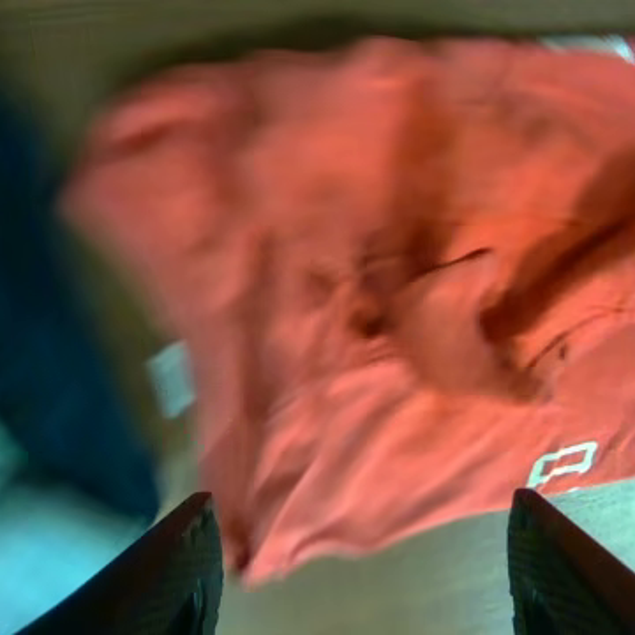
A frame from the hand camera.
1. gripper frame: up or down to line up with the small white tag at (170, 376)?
down
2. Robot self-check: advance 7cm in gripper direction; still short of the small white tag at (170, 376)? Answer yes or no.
Yes
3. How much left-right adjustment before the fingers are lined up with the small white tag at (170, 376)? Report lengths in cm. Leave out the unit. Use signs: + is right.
-9.3
